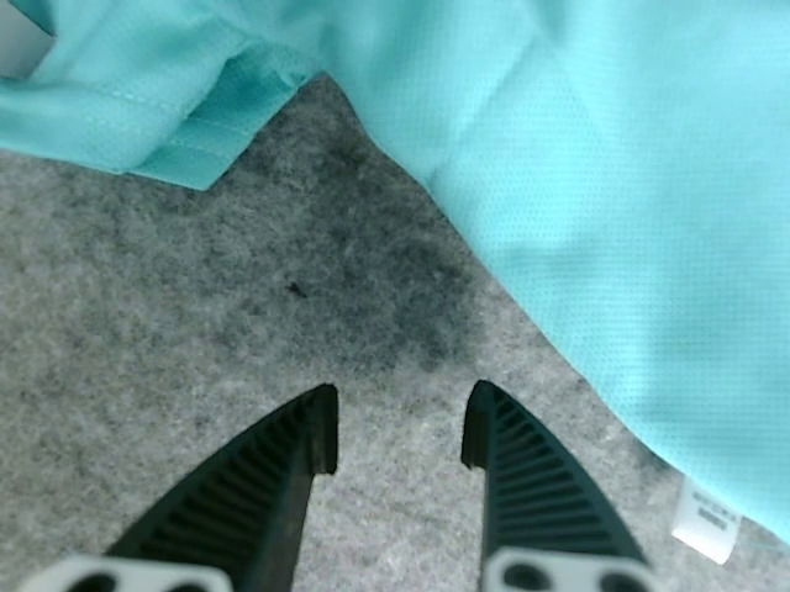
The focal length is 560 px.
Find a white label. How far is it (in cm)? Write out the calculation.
Pixel: (706, 519)
Opposite edges: (677, 504), (734, 543)
Span in pixels = sqrt((734 - 677)^2 + (543 - 504)^2) = 69 px
True span: about 1.9 cm
Distance = focal length * true span / span in pixels = 560 * 1.9 / 69 = 15.4 cm
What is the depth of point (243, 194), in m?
0.137
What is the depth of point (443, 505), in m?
0.142
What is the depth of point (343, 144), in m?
0.138
